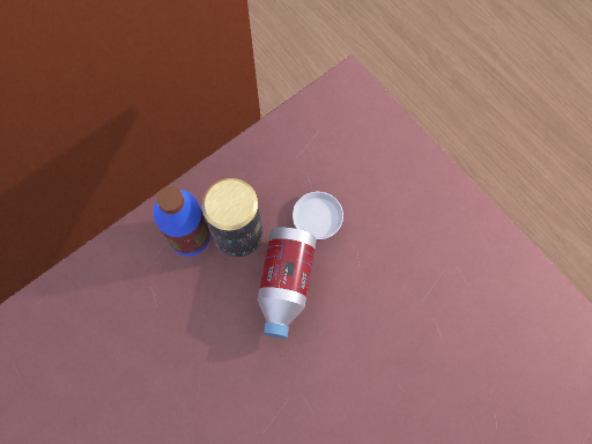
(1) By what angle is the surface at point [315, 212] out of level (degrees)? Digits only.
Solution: 0
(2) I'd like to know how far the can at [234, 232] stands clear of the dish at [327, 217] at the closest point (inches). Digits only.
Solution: 1.7
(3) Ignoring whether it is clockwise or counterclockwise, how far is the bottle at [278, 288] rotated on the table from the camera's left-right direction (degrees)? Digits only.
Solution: 80
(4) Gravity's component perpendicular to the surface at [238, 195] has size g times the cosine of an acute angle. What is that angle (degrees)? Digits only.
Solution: 0
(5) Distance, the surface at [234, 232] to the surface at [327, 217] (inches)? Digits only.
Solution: 6.5
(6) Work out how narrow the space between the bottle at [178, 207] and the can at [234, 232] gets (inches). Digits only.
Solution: 0.2
